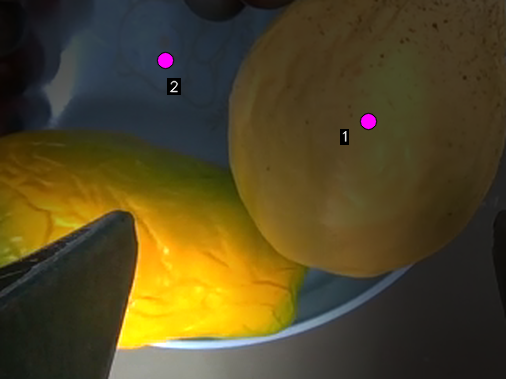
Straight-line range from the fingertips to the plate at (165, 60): 88 mm.
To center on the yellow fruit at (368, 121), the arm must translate right.
